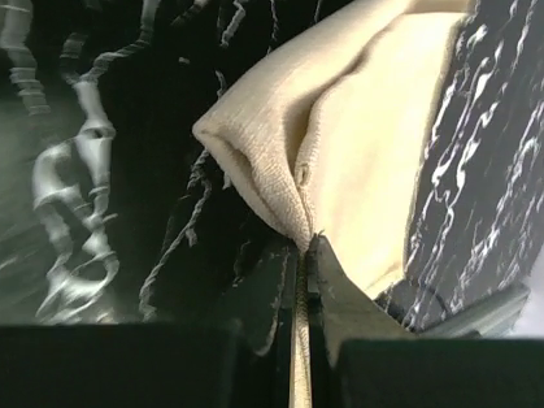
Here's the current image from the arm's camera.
<question>30 centimetres: is the spot at (30,107) farther than that from the camera?</question>
<answer>nope</answer>
<question>Nearer to camera: the spot at (160,22), or the spot at (448,90)?</question>
<answer>The spot at (160,22) is in front.</answer>
<question>What depth would a depth sensor at the camera report for the spot at (197,248)? (Unit: centimetres) Roughly is fine.</question>
<answer>It's 25 centimetres away.</answer>
<question>Camera distance of the spot at (204,208)? (Unit: centimetres) Roughly is fine.</question>
<answer>Roughly 25 centimetres.</answer>
<question>At what distance from the camera does the spot at (361,89) appear? (Unit: centimetres) Roughly is fine.</question>
<answer>Looks like 23 centimetres.</answer>
